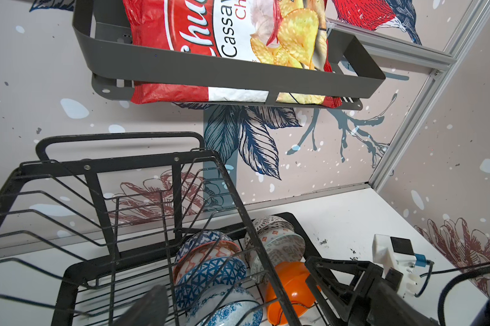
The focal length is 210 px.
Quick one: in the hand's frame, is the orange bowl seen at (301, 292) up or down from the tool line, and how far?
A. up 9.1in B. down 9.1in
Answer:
B
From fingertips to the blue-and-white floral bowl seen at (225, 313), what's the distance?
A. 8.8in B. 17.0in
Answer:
A
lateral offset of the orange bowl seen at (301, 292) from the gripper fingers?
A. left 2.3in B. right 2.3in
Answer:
B
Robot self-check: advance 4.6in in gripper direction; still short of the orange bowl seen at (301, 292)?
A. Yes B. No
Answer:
A
